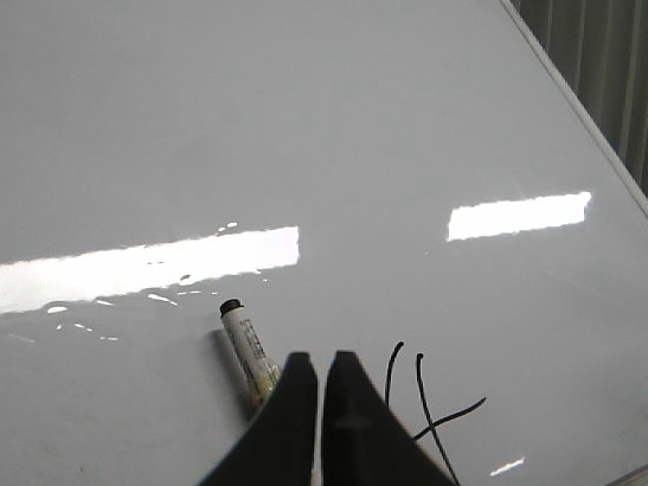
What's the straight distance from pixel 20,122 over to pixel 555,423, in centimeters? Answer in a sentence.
As the crow flies, pixel 20,122 to pixel 555,423 is 40.9 cm.
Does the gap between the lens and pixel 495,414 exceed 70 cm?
No
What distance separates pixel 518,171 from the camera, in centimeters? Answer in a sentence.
In camera coordinates, pixel 518,171 has a depth of 55.5 cm.
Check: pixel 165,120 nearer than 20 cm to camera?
No
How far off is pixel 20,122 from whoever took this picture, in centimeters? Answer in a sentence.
The distance from the camera to pixel 20,122 is 36.9 cm.
